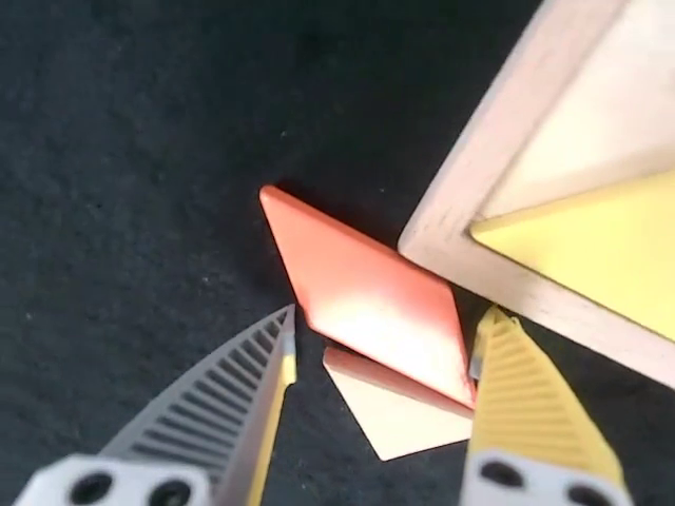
[request] At what distance from the camera does the spot at pixel (655, 469) appear, in centimeters? Reply in plain English.
[reply] The spot at pixel (655, 469) sits about 12.7 centimetres away.
[request] Distance from the spot at pixel (655, 469) to the wooden tray at (490, 138), in centimeters? Reply in plain English.
[reply] About 10.3 centimetres.
[request] How far does the camera sit from the tabletop at (128, 158), in centimeters? Reply in plain English.
[reply] Close to 11.3 centimetres.
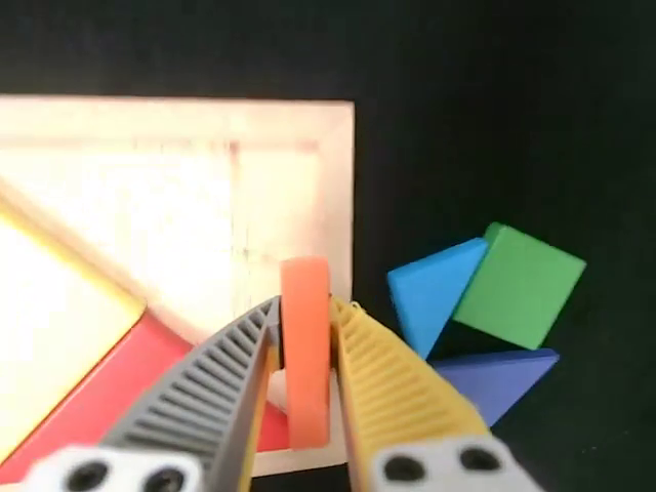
[request] At what distance from the camera does the spot at pixel (461, 407) appear, in centimeters? Reply in plain English.
[reply] The spot at pixel (461, 407) sits about 8.9 centimetres away.
[request] Distance from the spot at pixel (461, 407) to the tray at (343, 183), in centimeters? Reply in plain English.
[reply] About 7.3 centimetres.
[request] How far does the camera sit from the tray at (343, 183), in centimeters? Reply in plain English.
[reply] Close to 14.0 centimetres.
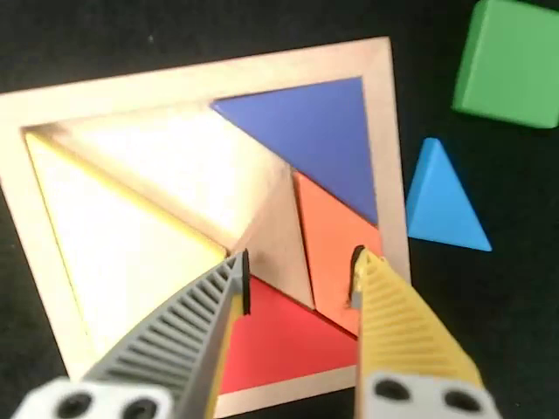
[request] At what distance from the camera does the red triangle at (279, 341) appear, in centimeters? Reply in plain English.
[reply] The red triangle at (279, 341) sits about 14.4 centimetres away.
[request] Distance from the square wooden tray at (389, 157) to the red triangle at (279, 341), in centimeters? Reply in plain English.
[reply] About 7.6 centimetres.
[request] How far does the camera sit from the pale yellow triangle at (114, 253), in centimeters? Reply in plain English.
[reply] Close to 13.1 centimetres.
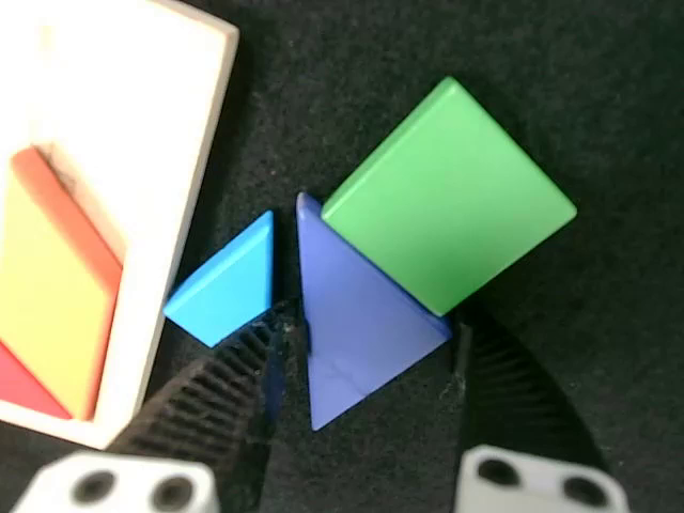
[request] At what distance from the camera does the green square at (449, 208) appear, in centimeters? Reply in plain English.
[reply] The green square at (449, 208) sits about 9.2 centimetres away.
[request] Distance from the dark blue wooden triangle at (358, 322) to the spot at pixel (664, 484), in centimeters? Reply in plain English.
[reply] About 10.7 centimetres.
[request] How far does the camera sit from the light blue triangle at (226, 292), in centimeters? Reply in plain English.
[reply] Close to 10.9 centimetres.
